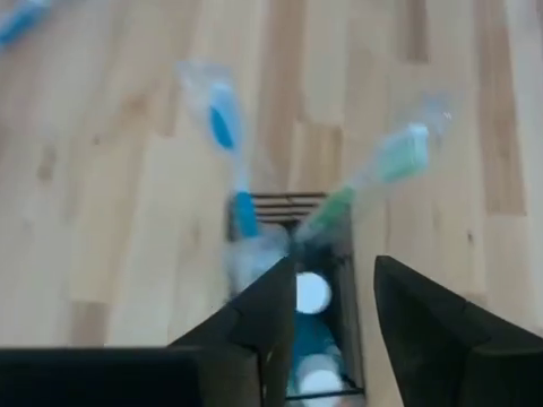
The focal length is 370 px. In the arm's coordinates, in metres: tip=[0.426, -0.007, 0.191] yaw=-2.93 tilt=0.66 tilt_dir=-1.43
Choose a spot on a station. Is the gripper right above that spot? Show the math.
Station: at (306, 296)
Where the gripper would land: (314, 295)
Error right in the picture ≈ -0.004 m
Error up in the picture ≈ 0.000 m
Picture right, in the arm's axes = (cos(yaw), sin(yaw)) = (cos(-2.93), sin(-2.93)) = (-0.978, -0.210)
Picture up, in the arm's axes = (-sin(yaw), cos(yaw)) = (0.210, -0.978)
Move = error right * picture right + error up * picture up = -0.004 * (-0.978, -0.210) + 0.000 * (0.210, -0.978) = (0.004, 0.001) m
New position = tip + move = (0.426, -0.007) + (0.004, 0.001) = (0.430, -0.006) m
Length of the move = sqrt(0.004^2 + 0.001^2) = 0.004 m
Lined up (within 0.02 m)? 0.004 < 0.02, so yes
